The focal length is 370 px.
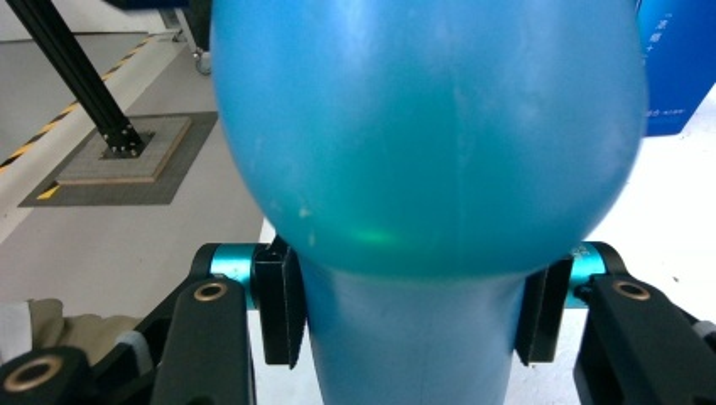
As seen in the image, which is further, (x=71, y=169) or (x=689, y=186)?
(x=71, y=169)

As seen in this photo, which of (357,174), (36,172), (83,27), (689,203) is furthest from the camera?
(83,27)

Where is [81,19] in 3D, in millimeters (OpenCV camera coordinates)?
(-2192, -1470, 2904)

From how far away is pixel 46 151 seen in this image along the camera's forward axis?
1.68m

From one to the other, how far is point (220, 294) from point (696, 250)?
0.32 metres

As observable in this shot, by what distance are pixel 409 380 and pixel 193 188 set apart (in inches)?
57.99

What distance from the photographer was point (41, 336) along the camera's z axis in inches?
13.33

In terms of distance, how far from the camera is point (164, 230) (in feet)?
4.11

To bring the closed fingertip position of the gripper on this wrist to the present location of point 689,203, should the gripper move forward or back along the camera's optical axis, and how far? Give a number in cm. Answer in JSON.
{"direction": "forward", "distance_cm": 17.3}

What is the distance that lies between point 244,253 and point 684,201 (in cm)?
34.9

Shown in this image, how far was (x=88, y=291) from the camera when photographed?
1098 millimetres

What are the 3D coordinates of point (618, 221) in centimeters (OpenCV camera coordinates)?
(20.1, 1.4, 27.9)

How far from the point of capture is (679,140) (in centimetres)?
33.7

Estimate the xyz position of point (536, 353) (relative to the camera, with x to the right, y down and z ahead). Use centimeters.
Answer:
(4.3, 3.6, 8.7)

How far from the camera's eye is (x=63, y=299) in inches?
42.71

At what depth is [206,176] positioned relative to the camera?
1.45 m

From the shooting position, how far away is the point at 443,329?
2.67 inches

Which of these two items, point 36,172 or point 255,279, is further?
point 36,172

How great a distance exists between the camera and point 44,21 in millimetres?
1173

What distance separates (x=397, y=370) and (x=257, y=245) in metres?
0.04

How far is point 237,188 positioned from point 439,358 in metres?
1.39

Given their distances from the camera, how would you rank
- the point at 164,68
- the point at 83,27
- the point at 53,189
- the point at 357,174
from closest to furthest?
the point at 357,174
the point at 53,189
the point at 164,68
the point at 83,27

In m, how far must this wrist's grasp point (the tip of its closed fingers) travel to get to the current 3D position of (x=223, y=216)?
1.26

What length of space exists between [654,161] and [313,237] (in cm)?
38.3

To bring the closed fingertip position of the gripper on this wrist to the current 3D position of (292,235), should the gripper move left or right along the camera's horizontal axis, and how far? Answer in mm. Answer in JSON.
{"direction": "left", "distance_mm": 19}

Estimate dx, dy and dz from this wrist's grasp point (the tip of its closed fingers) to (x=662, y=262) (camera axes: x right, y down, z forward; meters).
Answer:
(0.202, 0.033, 0.139)

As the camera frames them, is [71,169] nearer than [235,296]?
No
